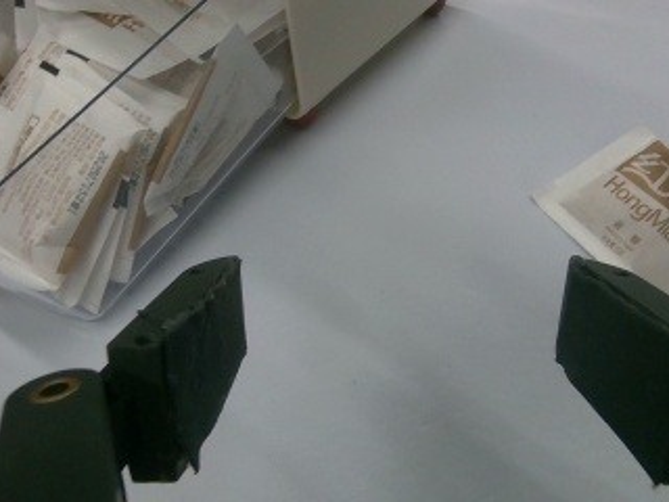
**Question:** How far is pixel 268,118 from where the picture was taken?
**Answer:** 0.177 metres

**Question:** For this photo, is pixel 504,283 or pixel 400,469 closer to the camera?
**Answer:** pixel 400,469

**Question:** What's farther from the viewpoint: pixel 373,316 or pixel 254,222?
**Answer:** pixel 254,222

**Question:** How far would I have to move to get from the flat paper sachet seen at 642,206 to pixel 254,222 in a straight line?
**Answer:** 0.142 metres

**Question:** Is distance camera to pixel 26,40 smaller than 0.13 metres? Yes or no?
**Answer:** no

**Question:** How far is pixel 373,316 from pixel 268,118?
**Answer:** 0.086 metres

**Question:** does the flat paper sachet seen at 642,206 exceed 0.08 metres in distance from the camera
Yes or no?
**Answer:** yes

